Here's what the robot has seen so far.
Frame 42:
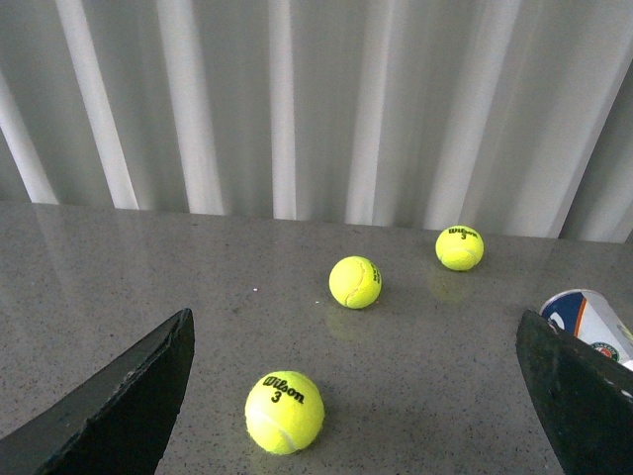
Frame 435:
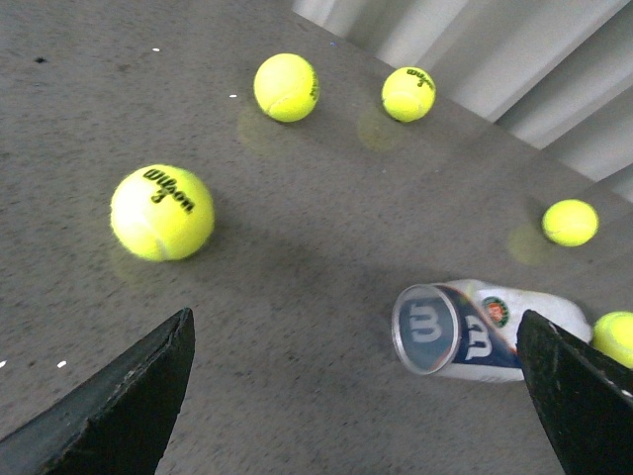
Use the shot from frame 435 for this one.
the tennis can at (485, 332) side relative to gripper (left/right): right
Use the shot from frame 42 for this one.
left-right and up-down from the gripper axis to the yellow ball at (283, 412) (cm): left: 3.5, down: 21.0
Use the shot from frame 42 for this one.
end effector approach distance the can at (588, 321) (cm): 19.4
